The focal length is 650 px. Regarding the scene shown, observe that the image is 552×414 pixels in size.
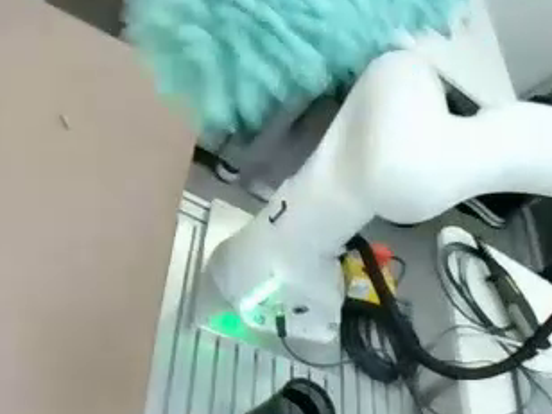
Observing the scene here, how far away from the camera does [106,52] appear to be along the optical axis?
891mm

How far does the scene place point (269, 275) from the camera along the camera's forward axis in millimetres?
729

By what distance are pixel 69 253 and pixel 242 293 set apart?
207 millimetres

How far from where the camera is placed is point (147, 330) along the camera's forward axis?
652mm

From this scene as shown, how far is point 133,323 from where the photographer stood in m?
0.651

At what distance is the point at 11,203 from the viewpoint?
0.648m

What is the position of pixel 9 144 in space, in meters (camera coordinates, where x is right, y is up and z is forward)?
(-0.301, 0.079, 0.694)

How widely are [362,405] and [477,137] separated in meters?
0.395

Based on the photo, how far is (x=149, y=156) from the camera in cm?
81.5

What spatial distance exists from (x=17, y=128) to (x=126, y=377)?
1.049ft

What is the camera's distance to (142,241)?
0.729 m

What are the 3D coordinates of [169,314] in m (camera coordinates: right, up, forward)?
(-0.124, -0.119, 0.730)

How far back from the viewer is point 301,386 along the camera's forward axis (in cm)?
65.2

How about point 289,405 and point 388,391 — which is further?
point 388,391

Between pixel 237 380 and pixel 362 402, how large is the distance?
191 millimetres

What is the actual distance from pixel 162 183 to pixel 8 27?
0.294 m

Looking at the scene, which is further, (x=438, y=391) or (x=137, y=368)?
(x=438, y=391)

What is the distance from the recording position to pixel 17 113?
0.727 m

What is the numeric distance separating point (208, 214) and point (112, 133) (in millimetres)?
172

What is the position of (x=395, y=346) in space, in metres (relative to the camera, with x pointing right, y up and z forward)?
(0.168, -0.198, 0.892)
